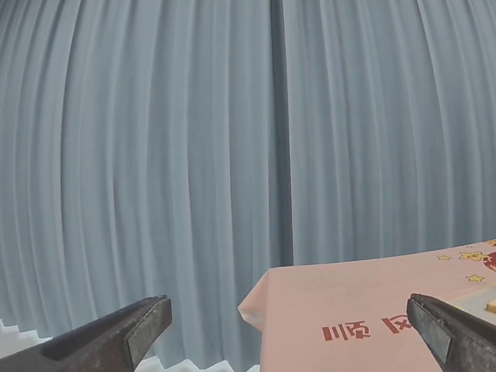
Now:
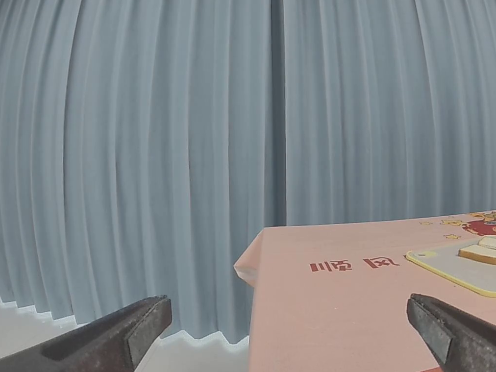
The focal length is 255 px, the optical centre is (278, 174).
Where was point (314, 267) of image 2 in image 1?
[328, 333]
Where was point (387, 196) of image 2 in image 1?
[398, 219]
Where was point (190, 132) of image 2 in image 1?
[190, 157]
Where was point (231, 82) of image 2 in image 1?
[231, 103]
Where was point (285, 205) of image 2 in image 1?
[291, 232]
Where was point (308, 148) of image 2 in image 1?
[313, 171]
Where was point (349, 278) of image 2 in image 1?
[367, 346]
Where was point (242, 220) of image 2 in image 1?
[247, 249]
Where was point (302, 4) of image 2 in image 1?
[303, 18]
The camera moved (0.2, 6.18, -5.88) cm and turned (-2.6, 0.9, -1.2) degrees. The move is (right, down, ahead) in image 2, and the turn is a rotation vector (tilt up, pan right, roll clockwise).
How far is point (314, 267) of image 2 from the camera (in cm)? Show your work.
Match in image 1: (328, 333)
Lens distortion: too large to triangulate
Depth ≈ 39.1 cm
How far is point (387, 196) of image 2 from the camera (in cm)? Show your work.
Match in image 1: (398, 219)
Lens distortion: too large to triangulate
Depth ≈ 121.8 cm
